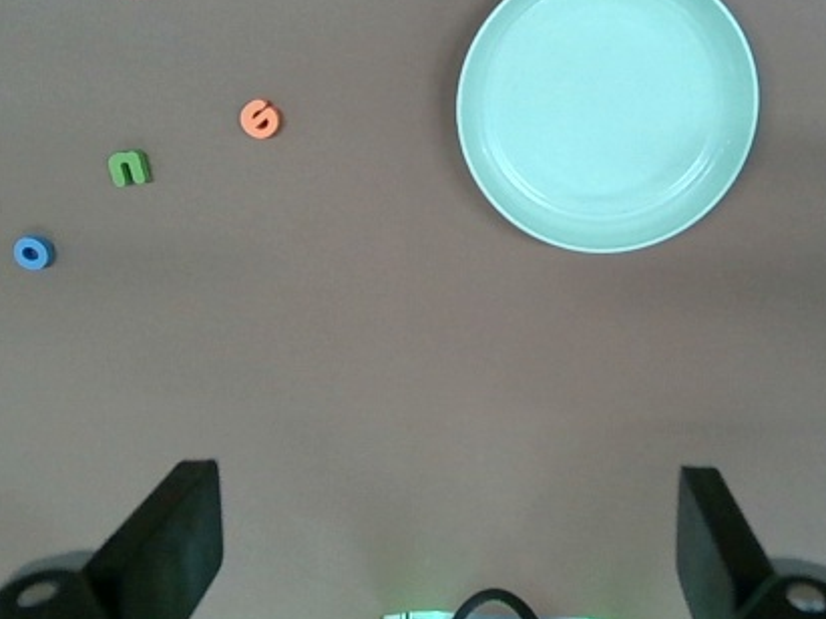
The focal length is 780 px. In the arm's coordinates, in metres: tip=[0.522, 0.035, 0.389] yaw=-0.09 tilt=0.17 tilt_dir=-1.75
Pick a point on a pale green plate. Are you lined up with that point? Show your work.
Pale green plate: pixel (609, 103)
Going straight down, the gripper lands at: (493, 131)
Offset right in the picture: about 0.079 m
Offset up in the picture: about 0.017 m
Picture right, in the arm's axes = (cos(yaw), sin(yaw)) = (cos(-0.09), sin(-0.09)) = (0.996, -0.090)
Picture up, in the arm's axes = (-sin(yaw), cos(yaw)) = (0.090, 0.996)
Move = offset right * picture right + offset up * picture up = 0.079 * (0.996, -0.090) + 0.017 * (0.090, 0.996) = (0.080, 0.010) m
Goal = tip + move = (0.522, 0.035) + (0.080, 0.010) = (0.602, 0.045) m
Distance to move = sqrt(0.080^2 + 0.010^2) = 0.081 m
Lined up (within 0.02 m)? 0.081 >= 0.02, so no
